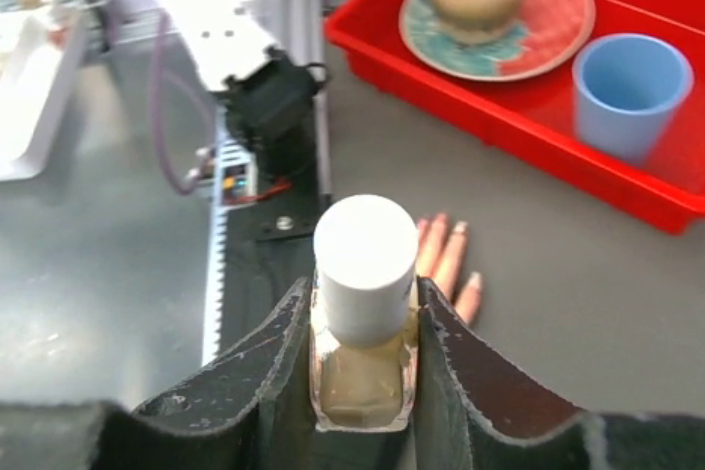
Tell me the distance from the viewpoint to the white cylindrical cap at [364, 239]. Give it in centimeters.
About 8.6 centimeters from the camera.

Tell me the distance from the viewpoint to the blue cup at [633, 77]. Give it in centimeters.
About 52.2 centimeters from the camera.

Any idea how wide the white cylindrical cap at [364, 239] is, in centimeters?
1.4 centimeters or so.

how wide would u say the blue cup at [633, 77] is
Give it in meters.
0.088 meters

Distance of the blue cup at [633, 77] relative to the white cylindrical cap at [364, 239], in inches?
Best guess: 19.9 inches.

